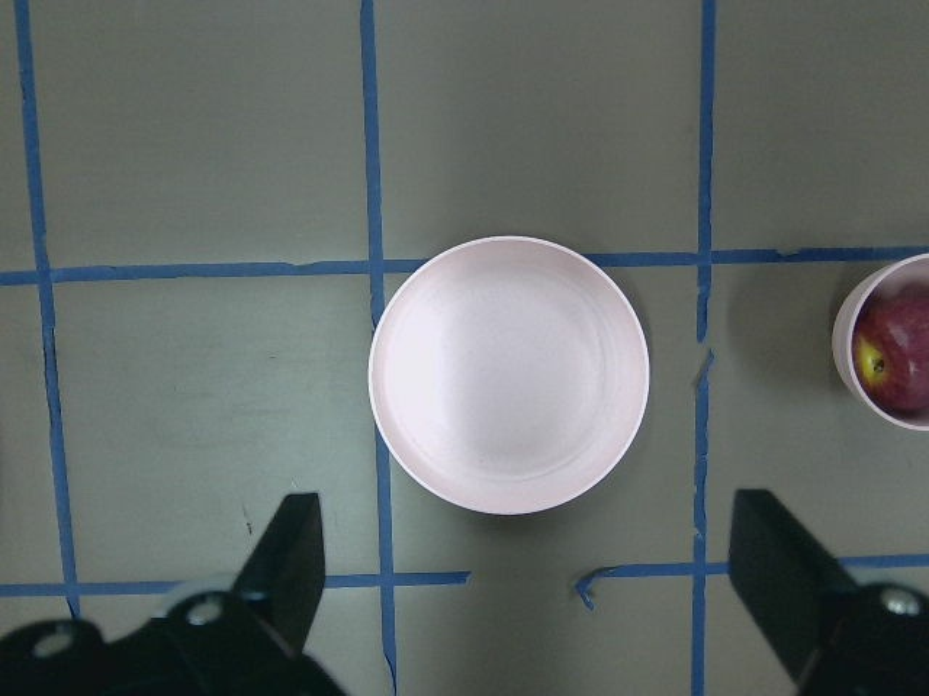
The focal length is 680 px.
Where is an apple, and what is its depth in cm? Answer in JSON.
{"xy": [891, 326], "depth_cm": 44.6}
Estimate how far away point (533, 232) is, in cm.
49.3
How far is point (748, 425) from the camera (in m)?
0.51
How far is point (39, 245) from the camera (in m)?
0.49
